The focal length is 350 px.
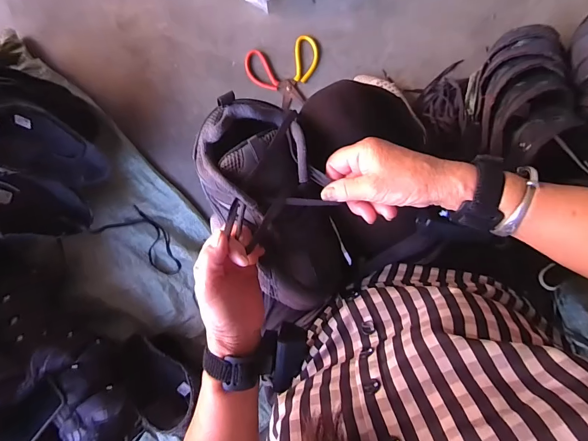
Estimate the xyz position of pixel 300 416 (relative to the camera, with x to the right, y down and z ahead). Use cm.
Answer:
(0.5, 15.3, 27.0)

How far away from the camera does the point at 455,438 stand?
8.13 inches

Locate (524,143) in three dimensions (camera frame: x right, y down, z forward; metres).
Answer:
(0.416, -0.139, 0.625)

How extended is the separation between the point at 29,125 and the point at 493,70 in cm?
92.0

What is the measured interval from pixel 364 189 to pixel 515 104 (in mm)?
502

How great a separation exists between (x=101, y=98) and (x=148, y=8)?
0.770 feet

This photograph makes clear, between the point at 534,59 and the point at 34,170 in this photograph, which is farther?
the point at 34,170

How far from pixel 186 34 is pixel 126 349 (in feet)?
2.423

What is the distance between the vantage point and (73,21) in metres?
0.827

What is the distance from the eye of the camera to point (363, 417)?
0.250 meters

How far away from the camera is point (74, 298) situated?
79.1cm

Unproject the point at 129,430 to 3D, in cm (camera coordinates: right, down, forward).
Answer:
(-37.5, 47.7, 78.7)

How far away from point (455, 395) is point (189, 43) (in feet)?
2.799

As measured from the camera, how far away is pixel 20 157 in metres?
0.708

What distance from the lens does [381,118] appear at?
17.16 inches

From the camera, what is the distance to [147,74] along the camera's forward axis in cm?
80.8

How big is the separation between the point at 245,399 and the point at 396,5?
840mm

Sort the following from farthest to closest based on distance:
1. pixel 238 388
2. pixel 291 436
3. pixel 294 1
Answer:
pixel 294 1, pixel 238 388, pixel 291 436

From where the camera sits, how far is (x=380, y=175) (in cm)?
31.4

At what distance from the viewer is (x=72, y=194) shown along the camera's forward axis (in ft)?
2.458

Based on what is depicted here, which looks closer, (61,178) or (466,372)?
(466,372)

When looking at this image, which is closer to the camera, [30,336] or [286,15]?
[30,336]

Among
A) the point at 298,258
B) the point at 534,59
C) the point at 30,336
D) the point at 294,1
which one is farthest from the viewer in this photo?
the point at 294,1
